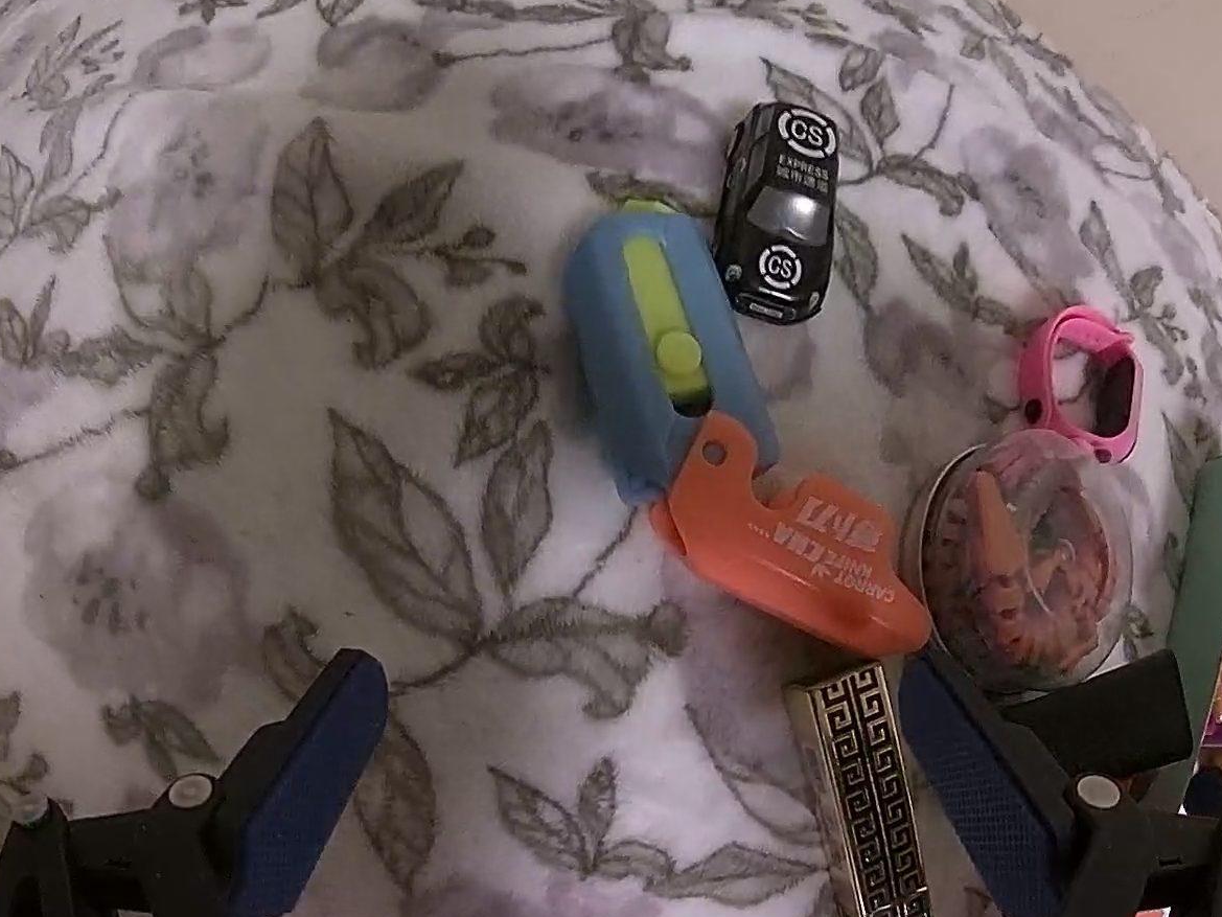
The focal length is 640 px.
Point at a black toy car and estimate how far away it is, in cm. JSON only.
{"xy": [773, 242], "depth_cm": 15.8}
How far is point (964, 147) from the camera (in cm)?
20.9
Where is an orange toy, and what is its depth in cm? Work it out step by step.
Pixel: (807, 558)
Edge pixels: (766, 611), (842, 485)
Apparent size = √((842 - 766)² + (611 - 485)²) = 147 px
Actual size ≈ 3.3 cm
Distance = focal length × actual size / apparent size = 640 × 3.3 / 147 = 14.4 cm
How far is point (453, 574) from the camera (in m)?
0.14
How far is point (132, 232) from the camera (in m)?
0.14
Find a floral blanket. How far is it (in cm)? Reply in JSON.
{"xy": [191, 379], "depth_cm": 13.7}
